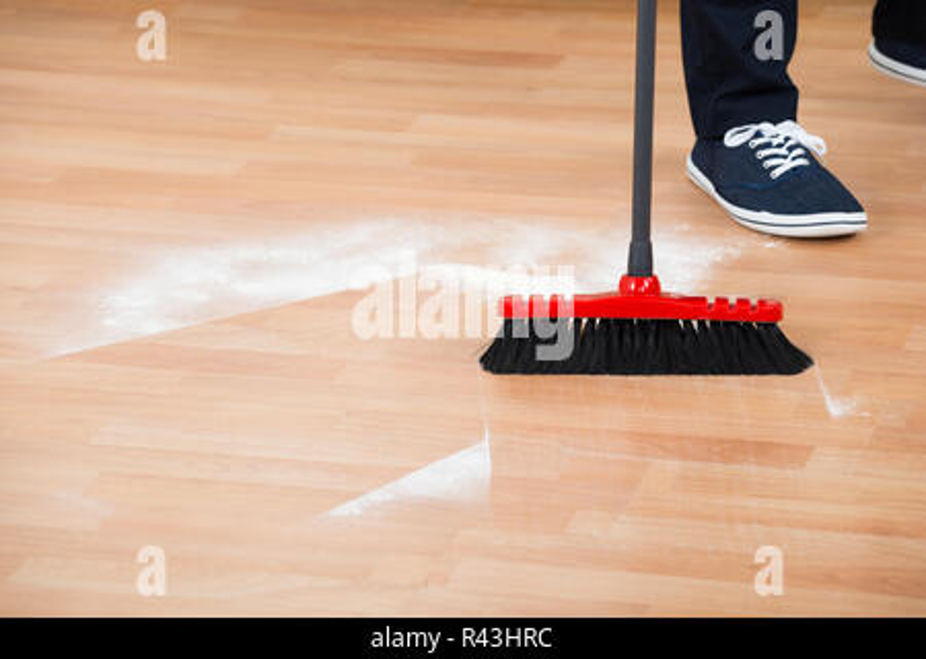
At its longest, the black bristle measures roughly 0.3 m.
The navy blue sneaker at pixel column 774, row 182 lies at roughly 2.8 m from the camera.
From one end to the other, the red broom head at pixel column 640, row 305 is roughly 0.3 m.
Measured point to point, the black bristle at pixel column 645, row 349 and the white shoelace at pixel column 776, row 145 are 0.5 m apart.
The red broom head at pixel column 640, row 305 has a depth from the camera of 2.4 m.
